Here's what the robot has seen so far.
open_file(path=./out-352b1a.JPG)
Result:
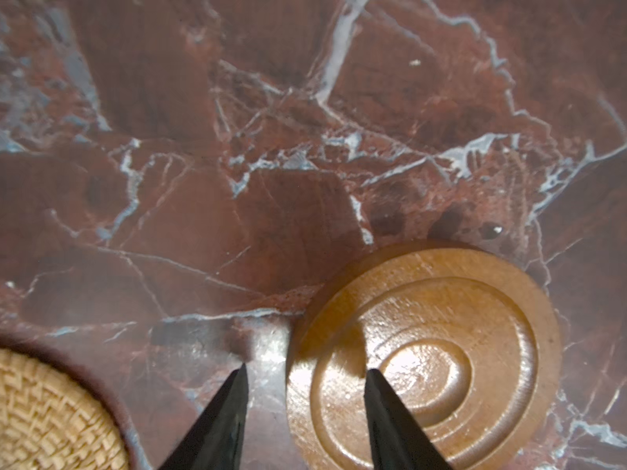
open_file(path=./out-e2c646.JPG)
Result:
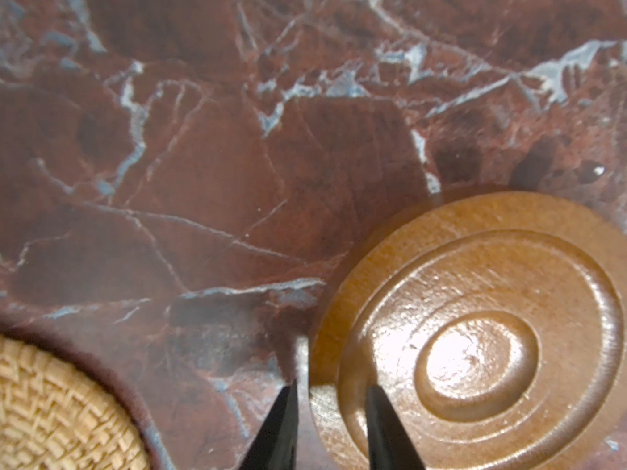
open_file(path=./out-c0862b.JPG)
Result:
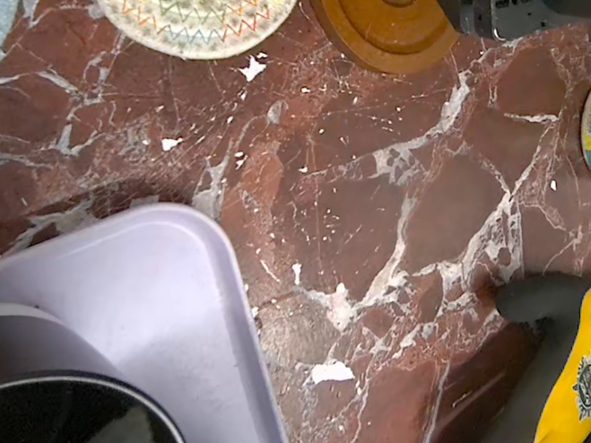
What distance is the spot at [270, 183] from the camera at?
311 mm
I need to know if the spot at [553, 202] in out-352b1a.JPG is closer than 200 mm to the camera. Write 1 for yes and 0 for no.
1
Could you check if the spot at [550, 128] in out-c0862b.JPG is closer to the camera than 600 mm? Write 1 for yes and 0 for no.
1
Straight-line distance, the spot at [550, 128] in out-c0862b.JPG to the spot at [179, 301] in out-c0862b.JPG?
269 mm
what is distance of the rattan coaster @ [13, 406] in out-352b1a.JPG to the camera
92 mm
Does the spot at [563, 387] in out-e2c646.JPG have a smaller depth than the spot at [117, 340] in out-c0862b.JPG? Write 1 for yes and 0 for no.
1
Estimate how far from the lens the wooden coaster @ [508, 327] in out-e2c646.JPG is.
89 mm
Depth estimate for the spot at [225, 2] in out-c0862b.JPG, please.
277 mm
